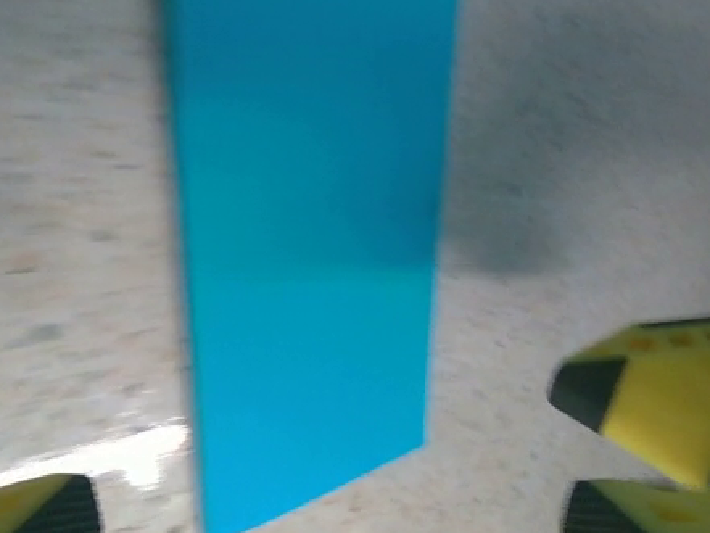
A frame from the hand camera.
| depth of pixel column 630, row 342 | 206 millimetres |
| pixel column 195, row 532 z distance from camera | 184 millimetres |
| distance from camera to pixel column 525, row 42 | 248 millimetres |
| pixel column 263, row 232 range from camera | 179 millimetres |
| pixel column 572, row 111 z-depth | 281 millimetres |
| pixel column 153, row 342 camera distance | 162 millimetres |
